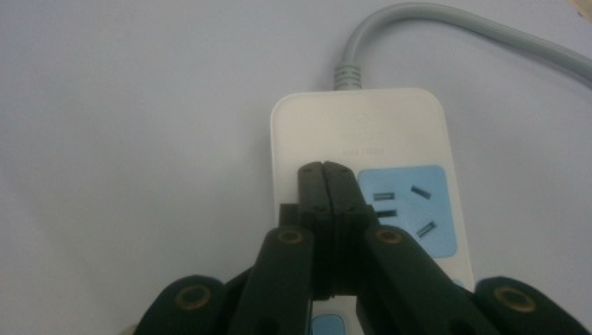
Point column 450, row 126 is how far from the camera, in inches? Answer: Approximately 6.1in.
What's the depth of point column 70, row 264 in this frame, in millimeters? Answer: It's about 132mm away.
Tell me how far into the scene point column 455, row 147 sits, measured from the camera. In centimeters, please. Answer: Depth: 15.2cm.
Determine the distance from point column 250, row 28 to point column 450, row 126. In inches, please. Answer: 4.5in or so.
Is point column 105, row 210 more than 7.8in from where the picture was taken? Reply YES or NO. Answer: NO.
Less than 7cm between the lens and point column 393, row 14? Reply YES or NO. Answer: NO.
